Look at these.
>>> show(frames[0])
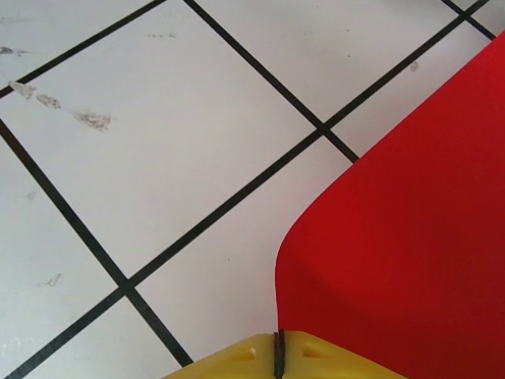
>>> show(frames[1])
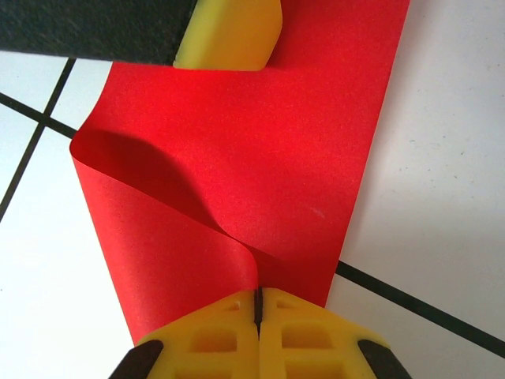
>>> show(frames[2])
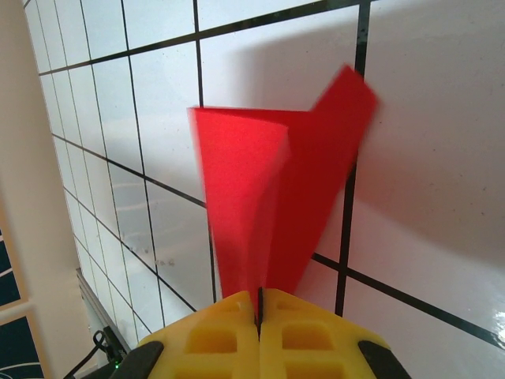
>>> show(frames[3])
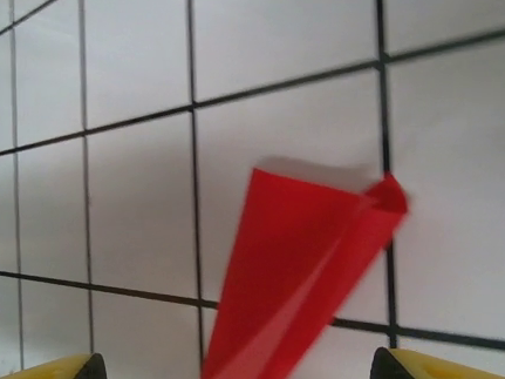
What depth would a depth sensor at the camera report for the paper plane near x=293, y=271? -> 19.7cm.
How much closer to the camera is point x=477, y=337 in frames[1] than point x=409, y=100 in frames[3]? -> 8.9cm.
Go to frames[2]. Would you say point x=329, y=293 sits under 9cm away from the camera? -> No.
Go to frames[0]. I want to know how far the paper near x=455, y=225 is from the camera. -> 14.3cm.
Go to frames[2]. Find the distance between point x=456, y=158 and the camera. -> 8.9cm.
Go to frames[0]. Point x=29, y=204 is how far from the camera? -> 15.5cm.
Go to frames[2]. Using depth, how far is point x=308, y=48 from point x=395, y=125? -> 4.5cm.
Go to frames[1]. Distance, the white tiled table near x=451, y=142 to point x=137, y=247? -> 10.1cm.
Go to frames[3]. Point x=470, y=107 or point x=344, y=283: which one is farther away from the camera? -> Point x=344, y=283.
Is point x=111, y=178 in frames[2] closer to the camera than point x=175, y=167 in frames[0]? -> No.
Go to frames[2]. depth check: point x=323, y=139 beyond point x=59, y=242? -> No.
